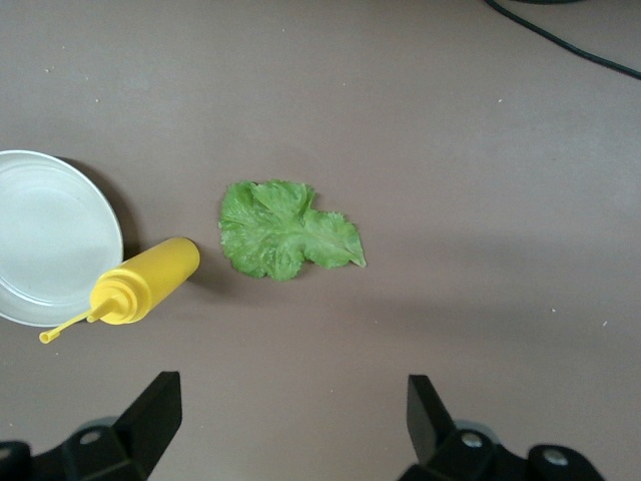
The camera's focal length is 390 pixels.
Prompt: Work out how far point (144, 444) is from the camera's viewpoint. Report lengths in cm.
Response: About 12.0 centimetres.

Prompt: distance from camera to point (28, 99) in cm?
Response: About 41.5 centimetres.

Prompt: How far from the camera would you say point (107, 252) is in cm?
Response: About 43.9 centimetres.

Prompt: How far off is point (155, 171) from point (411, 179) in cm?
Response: About 28.3 centimetres.

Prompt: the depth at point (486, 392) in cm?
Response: About 47.8 centimetres.

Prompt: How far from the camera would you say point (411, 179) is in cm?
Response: About 42.7 centimetres.

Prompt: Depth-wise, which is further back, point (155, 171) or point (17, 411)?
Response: Point (17, 411).

